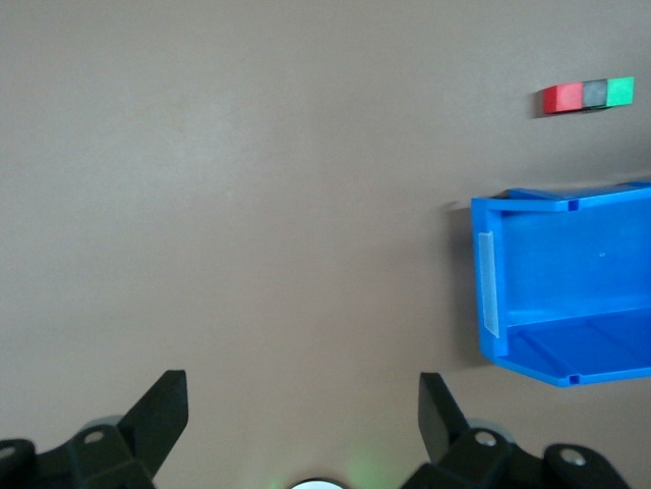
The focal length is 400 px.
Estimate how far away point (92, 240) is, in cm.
61.2
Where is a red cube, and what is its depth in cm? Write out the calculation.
Location: (561, 97)
Endpoints: (561, 85), (565, 111)
Span in pixels = sqrt((565 - 561)^2 + (111 - 85)^2) = 26 px
Actual span ≈ 3.5 cm
Distance from the camera = focal length * actual span / span in pixels = 400 * 3.5 / 26 = 53.8 cm
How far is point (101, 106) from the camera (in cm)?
56.9
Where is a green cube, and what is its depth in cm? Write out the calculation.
Location: (620, 87)
Endpoints: (619, 78), (619, 105)
Span in pixels = 105 - 78 = 27 px
Actual span ≈ 3.4 cm
Distance from the camera = focal length * actual span / span in pixels = 400 * 3.4 / 27 = 50.4 cm
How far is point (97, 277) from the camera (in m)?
0.625
